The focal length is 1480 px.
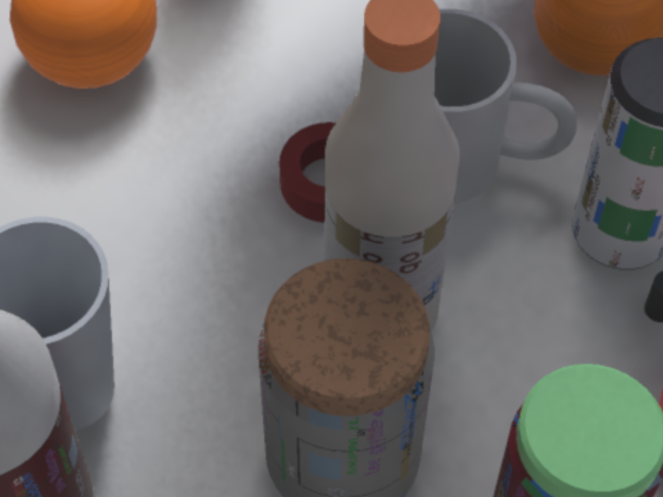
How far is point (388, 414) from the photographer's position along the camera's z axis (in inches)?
24.45

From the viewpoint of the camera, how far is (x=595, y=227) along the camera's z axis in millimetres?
769

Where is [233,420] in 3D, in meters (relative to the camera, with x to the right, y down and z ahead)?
(-0.050, 0.086, 0.744)

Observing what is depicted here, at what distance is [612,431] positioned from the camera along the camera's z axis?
0.589 meters

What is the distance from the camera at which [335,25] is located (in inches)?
34.67

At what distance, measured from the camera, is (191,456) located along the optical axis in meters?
0.733

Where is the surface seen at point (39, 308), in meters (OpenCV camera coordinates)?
(-0.144, 0.030, 0.725)

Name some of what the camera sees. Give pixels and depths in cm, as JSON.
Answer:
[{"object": "cup", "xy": [51, 299], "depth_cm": 72.3}, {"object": "jar", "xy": [573, 486], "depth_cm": 57.7}, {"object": "bottle", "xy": [395, 151], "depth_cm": 62.7}, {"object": "can", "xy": [647, 150], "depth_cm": 69.8}]

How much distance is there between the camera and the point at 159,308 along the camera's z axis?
777 millimetres

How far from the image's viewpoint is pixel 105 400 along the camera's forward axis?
0.736 metres

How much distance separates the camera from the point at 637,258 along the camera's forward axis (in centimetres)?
77.8
